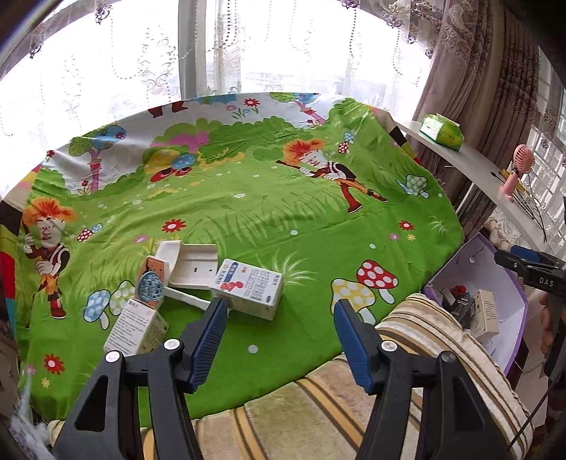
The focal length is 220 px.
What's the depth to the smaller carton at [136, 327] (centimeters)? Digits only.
16.7
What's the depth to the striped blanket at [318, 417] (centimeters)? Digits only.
11.9
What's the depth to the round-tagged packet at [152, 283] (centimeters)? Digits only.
19.2
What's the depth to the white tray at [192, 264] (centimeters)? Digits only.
26.9
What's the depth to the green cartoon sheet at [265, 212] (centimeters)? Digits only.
34.5
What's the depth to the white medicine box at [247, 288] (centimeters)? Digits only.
21.1
